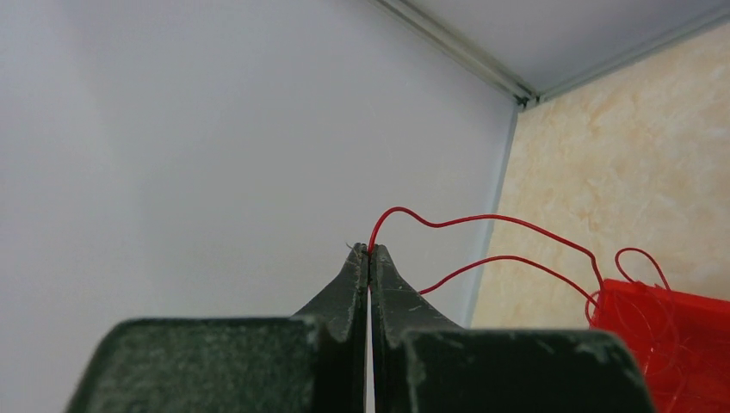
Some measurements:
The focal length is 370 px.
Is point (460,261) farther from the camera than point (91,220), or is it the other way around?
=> Point (460,261) is the more distant one.
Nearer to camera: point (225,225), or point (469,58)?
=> That would be point (225,225).
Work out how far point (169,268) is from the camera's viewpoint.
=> Looks like 17.5 in.
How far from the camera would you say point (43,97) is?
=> Maybe 16.3 in.
